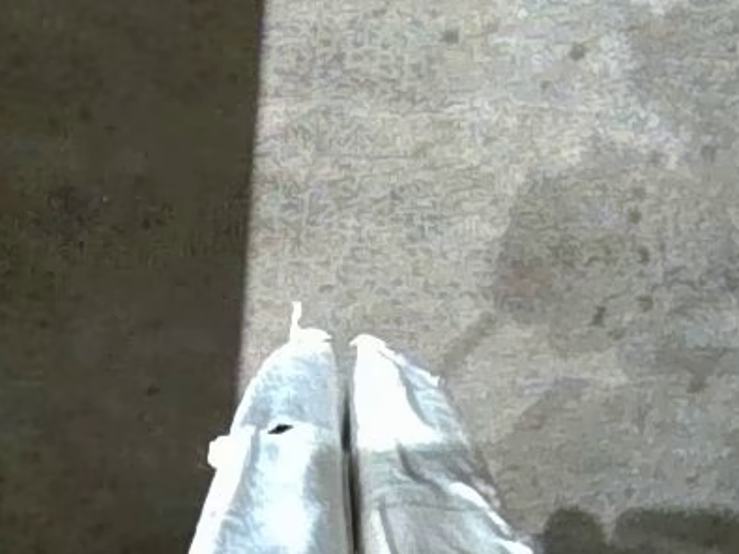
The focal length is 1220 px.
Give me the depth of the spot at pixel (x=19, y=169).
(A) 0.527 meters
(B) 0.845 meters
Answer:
A
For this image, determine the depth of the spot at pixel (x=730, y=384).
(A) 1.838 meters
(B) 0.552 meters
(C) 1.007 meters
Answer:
B
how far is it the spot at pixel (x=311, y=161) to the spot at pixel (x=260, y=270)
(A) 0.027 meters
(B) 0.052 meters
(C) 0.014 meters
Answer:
B
